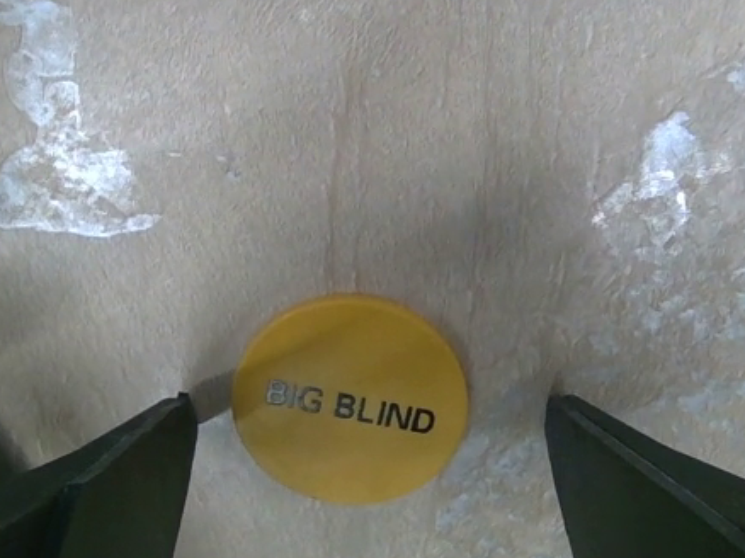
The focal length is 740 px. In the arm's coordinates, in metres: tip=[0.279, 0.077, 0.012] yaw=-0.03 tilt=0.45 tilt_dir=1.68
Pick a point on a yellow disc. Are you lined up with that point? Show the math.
Yellow disc: pixel (351, 393)
Where the gripper would land: (371, 399)
Offset right in the picture ≈ -0.004 m
Offset up in the picture ≈ 0.001 m
Picture right, in the arm's axes = (cos(yaw), sin(yaw)) = (cos(-0.03), sin(-0.03)) = (1.000, -0.030)
Picture up, in the arm's axes = (-sin(yaw), cos(yaw)) = (0.030, 1.000)
Move = offset right * picture right + offset up * picture up = -0.004 * (1.000, -0.030) + 0.001 * (0.030, 1.000) = (-0.004, 0.001) m
Target = tip + move = (0.279, 0.077) + (-0.004, 0.001) = (0.275, 0.078) m
Distance to move = sqrt((-0.004)^2 + 0.001^2) = 0.004 m
Lined up (within 0.02 m)? 0.004 < 0.02, so yes
